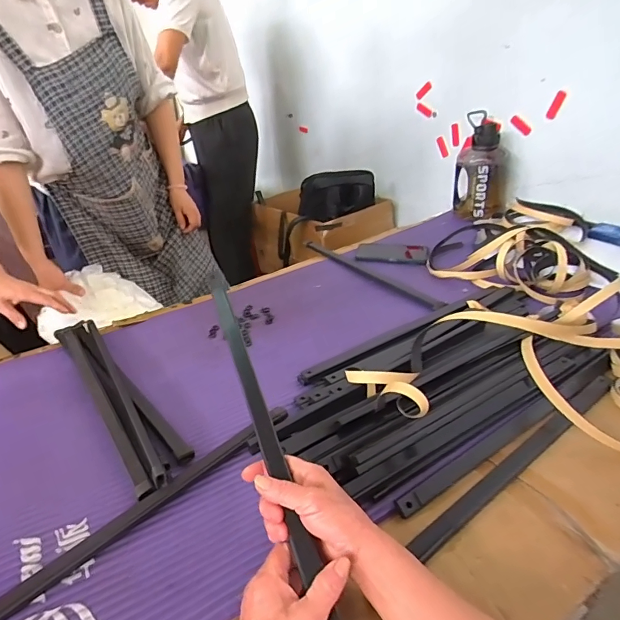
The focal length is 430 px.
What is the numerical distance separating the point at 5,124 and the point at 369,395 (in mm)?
895

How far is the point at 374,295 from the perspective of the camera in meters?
0.94

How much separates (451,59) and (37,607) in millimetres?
1484

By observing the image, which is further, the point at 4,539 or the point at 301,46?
the point at 301,46

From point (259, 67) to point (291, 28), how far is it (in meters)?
0.28

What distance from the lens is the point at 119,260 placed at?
1.11 metres

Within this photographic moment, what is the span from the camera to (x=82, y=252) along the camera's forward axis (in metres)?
1.07

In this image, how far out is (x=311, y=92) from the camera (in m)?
1.92

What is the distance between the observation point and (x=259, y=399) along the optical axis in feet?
1.50

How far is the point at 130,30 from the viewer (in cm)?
99.9

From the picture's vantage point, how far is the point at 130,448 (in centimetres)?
53.0

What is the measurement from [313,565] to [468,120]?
4.018 ft

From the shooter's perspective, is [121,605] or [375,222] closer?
[121,605]

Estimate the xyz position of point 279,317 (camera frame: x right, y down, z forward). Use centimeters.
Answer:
(-6.3, 1.5, 86.8)

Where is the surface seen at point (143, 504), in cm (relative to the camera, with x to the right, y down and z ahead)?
(-18.5, 21.5, 46.5)

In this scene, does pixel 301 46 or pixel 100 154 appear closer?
pixel 100 154

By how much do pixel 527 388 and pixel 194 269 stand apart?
3.021ft

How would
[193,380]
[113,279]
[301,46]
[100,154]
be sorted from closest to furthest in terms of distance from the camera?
[193,380] < [100,154] < [113,279] < [301,46]

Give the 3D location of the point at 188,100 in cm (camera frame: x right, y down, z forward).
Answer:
(-46.7, -79.8, 165.6)

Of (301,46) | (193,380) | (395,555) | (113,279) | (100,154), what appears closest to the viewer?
(395,555)

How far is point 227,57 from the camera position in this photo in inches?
63.53

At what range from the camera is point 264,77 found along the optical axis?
6.924ft

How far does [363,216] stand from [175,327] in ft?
3.01
